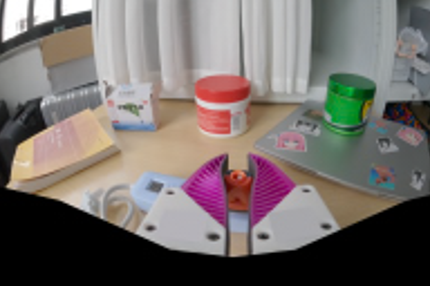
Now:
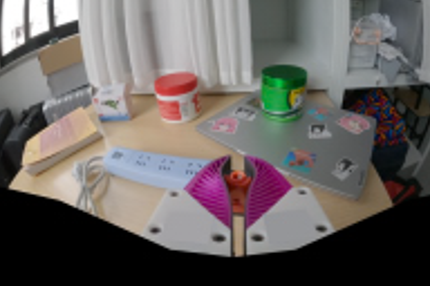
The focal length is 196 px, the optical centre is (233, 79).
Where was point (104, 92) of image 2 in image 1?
[122, 93]
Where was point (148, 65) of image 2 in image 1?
[182, 64]
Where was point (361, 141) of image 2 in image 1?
[421, 153]
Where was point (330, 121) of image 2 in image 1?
[391, 135]
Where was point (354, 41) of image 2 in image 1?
[397, 53]
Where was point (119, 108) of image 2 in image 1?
[143, 115]
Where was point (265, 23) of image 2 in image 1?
hidden
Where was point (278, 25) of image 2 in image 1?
hidden
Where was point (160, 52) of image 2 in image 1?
[196, 49]
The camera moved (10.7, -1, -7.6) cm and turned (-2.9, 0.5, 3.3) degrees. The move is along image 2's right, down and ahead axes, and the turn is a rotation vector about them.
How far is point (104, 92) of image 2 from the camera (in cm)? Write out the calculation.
In image 1: (122, 93)
Lens distortion: too large to triangulate
Depth by eye ≈ 40.7 cm
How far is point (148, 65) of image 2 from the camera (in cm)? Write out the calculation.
In image 1: (182, 64)
Lens distortion: too large to triangulate
Depth by eye ≈ 48.3 cm
